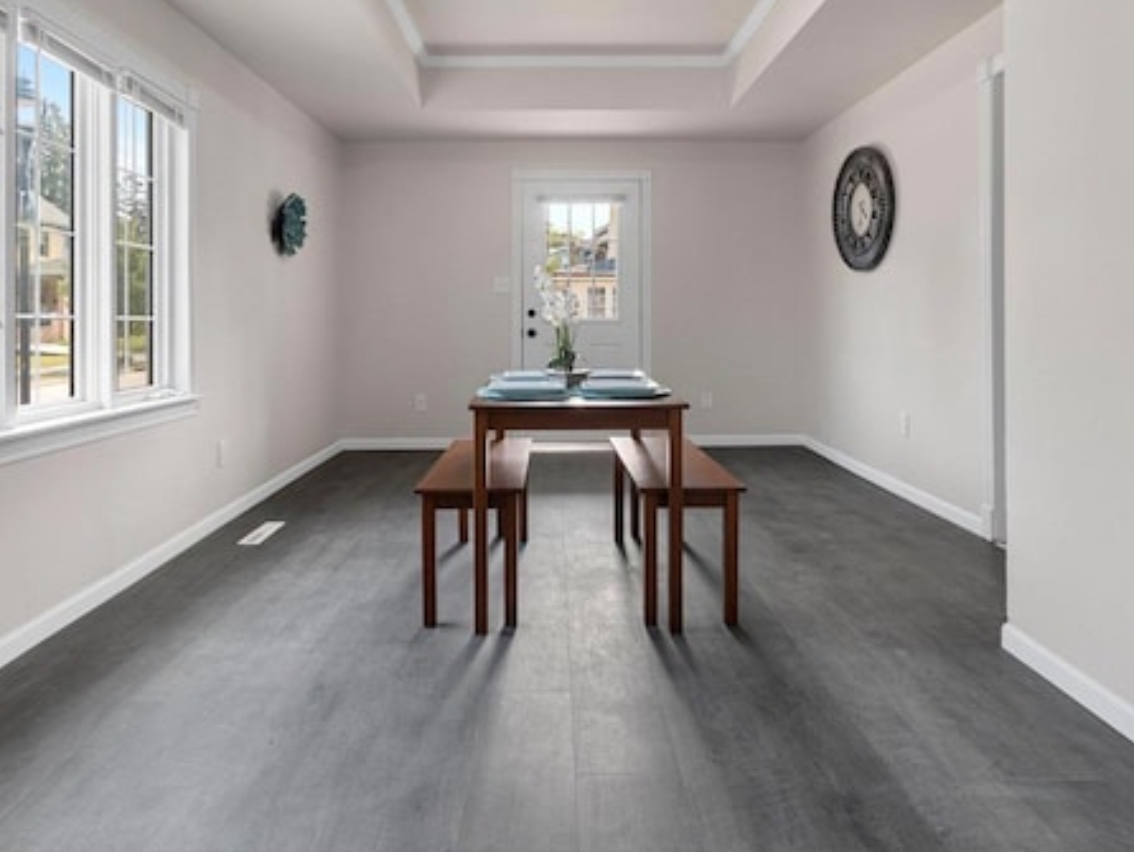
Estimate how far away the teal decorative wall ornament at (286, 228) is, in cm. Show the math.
Endpoints: (289, 193), (289, 256)
True span ≈ 37.4 cm
Apparent span = 256 - 193 = 63 px
Focal length ≈ 780 px
Depth = focal length × true span / apparent span = 780 × 37.4 / 63 = 463.0 cm
